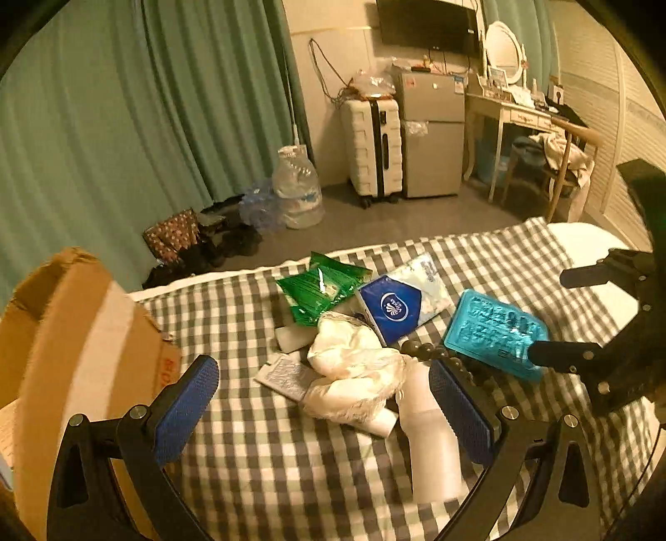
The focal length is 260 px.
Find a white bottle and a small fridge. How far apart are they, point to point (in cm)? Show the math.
White bottle: at (296, 187), depth ~ 121.0 cm
Small fridge: at (431, 100), depth ~ 100.5 cm
Gap across the image ~ 85.6 cm
Depth gap = 121.0 - 100.5 = 20.5 cm
Straight-line distance = sqrt(gap across the image**2 + depth gap**2) = sqrt(85.6**2 + 20.5**2) = 88.0 cm
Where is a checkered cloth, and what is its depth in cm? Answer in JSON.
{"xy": [262, 470], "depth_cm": 14.6}
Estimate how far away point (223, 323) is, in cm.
23.7
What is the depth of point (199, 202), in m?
1.702
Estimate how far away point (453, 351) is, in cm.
18.3
